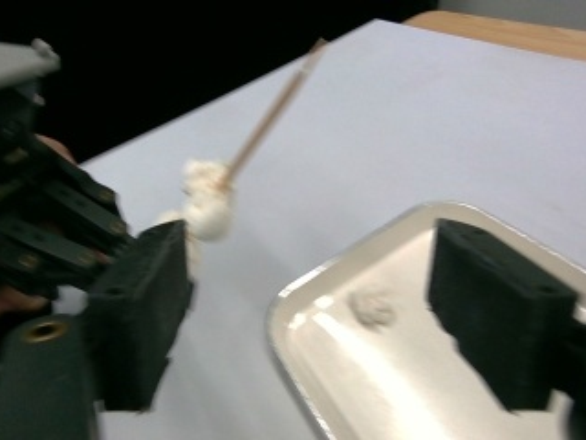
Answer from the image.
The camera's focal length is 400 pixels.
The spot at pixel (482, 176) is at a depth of 292 millimeters.
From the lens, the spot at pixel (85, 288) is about 173 millimeters away.
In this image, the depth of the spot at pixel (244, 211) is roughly 329 millimeters.
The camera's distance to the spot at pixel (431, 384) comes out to 195 millimeters.
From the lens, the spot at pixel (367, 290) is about 243 millimeters away.
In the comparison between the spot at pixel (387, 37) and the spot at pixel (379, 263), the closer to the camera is the spot at pixel (379, 263).
